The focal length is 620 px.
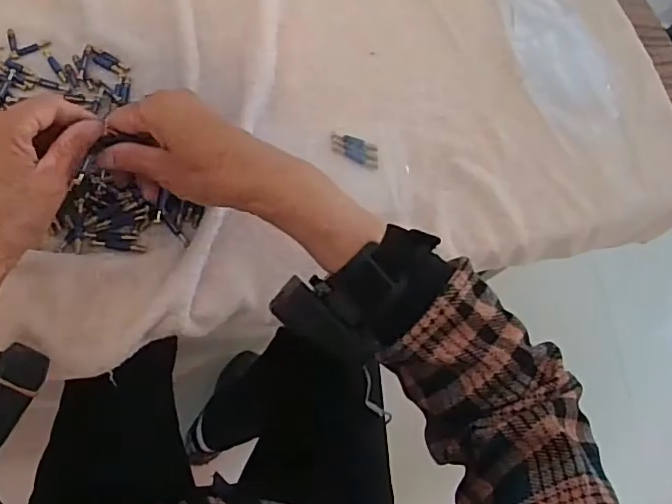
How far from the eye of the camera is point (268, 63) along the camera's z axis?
507mm

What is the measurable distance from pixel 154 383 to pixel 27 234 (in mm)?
391

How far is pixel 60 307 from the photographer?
1.297ft

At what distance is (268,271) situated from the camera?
1.462 feet

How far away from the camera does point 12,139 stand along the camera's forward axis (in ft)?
1.025

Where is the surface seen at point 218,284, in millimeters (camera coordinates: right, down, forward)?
(-84, 23, 433)

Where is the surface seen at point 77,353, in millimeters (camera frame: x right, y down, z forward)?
(-175, 72, 393)

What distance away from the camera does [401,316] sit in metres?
0.355

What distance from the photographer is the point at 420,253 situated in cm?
36.9

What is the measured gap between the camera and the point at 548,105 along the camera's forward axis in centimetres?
57.2

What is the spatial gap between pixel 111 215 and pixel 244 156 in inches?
5.22

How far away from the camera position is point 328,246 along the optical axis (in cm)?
36.1

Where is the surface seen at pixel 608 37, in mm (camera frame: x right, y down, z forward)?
(346, -235, 652)

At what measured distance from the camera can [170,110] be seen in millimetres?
358
